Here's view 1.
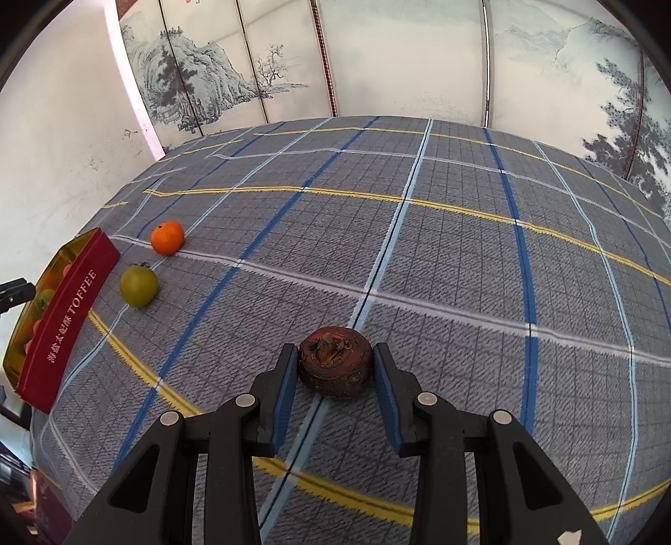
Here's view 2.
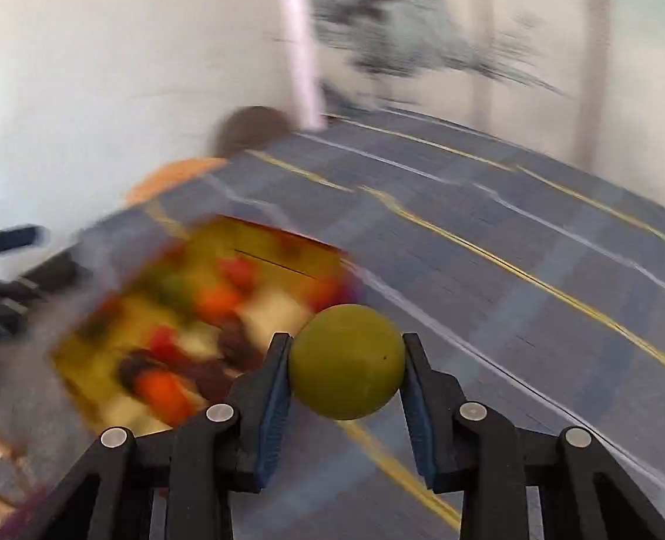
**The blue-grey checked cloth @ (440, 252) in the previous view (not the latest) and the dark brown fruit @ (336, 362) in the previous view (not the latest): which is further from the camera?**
The blue-grey checked cloth.

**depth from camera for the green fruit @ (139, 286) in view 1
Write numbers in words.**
Seventeen centimetres.

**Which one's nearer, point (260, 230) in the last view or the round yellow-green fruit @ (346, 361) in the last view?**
The round yellow-green fruit @ (346, 361) in the last view.

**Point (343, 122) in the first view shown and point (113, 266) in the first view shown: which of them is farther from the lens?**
Point (343, 122) in the first view shown.

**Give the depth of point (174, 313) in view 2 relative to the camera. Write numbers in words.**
Thirty-three centimetres.

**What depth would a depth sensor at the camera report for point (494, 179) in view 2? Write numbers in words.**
Forty-seven centimetres.

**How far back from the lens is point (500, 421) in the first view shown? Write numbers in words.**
Six centimetres.

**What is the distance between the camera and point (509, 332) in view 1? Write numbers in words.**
Twelve centimetres.

